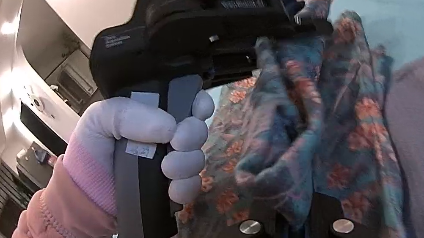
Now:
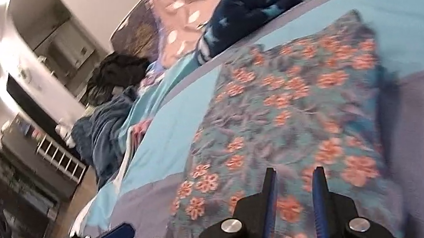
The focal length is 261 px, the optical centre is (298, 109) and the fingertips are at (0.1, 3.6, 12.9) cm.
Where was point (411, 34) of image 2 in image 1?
[415, 20]
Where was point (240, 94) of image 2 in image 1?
[241, 100]
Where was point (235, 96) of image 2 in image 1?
[237, 102]
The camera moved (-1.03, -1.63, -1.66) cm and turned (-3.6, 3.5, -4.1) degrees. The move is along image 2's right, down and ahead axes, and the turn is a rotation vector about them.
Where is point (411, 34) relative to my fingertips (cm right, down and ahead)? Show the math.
Same point in image 1: (415, 20)
Lens distortion: large, but it mostly cancels out here
With the camera's turn undone = (415, 20) rotated by (3.6, -3.5, 4.1) degrees = (405, 12)
Disparity in y = 12 - 34 = -22 px
Pixels from centre = 12 - 109 = -97 px
Depth = (focal length * move down - pixels from centre * move ahead) / disparity = (261 * (-1.63) - (-97) * (-1.66)) / (-22) = (-425.43 - 161.02) / (-22) = -586.45 / (-22) = 26.7 cm
Right of the camera: about 12.8 cm
Down from the camera: about -8.5 cm
From the fingertips = (right, down, depth) - fingertips = (12.8, -8.5, 26.7) - (0.1, 3.6, 12.9) = (12.7, -12.1, 13.8) cm
Between the fingers? no
